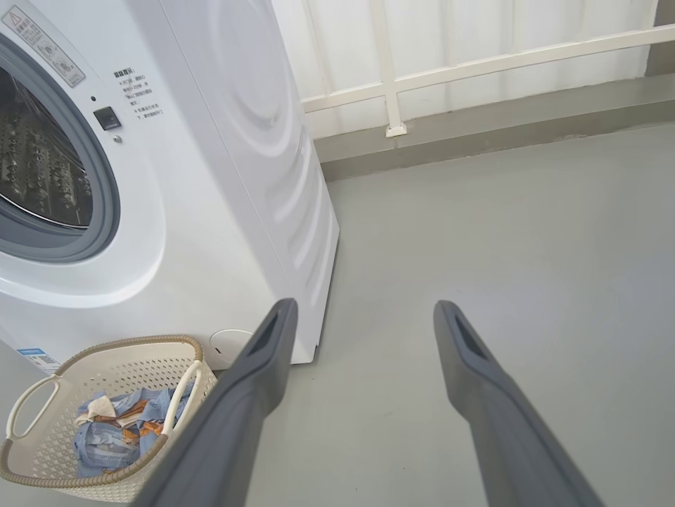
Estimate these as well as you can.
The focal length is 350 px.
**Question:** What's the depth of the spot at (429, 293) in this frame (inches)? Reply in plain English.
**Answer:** It's roughly 26.6in from the lens.

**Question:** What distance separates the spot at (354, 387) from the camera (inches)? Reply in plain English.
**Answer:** 22.2in.

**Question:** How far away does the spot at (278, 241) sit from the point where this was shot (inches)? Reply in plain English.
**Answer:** It's roughly 21.0in from the lens.

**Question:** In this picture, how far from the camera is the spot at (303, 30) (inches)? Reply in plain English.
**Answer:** The depth is 41.9in.

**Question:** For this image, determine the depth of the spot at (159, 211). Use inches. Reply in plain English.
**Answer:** Roughly 17.5in from the viewpoint.

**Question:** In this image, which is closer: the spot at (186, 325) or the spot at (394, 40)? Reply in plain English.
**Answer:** The spot at (186, 325) is nearer.

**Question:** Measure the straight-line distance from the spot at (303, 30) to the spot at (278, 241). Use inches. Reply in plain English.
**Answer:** I get 33.3in.

